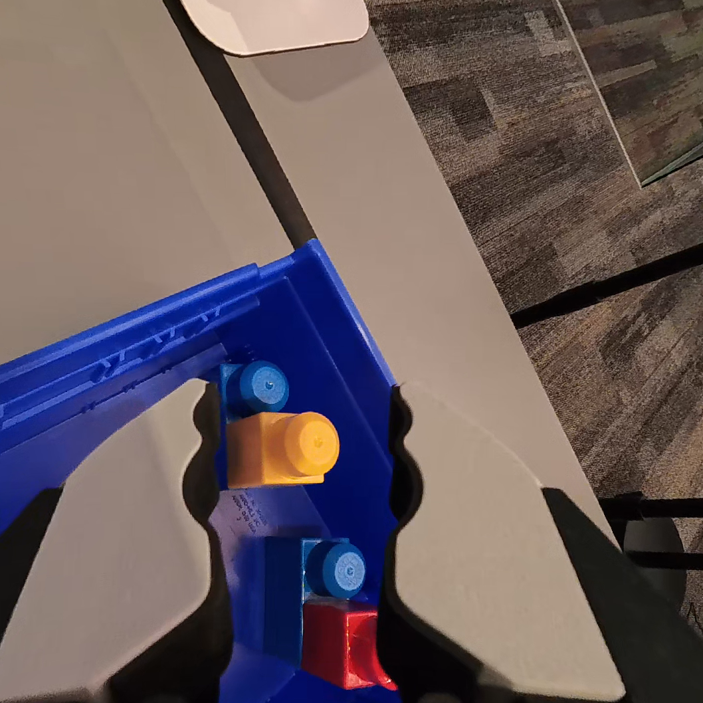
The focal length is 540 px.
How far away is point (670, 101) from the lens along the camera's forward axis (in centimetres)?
295.9

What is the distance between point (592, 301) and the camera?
828 millimetres

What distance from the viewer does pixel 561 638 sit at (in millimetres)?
66

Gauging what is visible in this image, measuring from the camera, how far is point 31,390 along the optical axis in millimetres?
176

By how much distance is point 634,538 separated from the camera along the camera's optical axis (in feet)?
5.515

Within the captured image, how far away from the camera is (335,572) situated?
0.813 feet

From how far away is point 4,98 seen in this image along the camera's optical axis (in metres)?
0.278

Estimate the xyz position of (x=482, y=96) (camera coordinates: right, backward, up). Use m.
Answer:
(0.422, -1.936, 0.817)

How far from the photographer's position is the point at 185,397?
0.115m

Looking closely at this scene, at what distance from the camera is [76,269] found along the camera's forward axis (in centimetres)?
27.5

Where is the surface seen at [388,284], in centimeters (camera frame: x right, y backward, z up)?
(2.5, -40.8, 4.5)
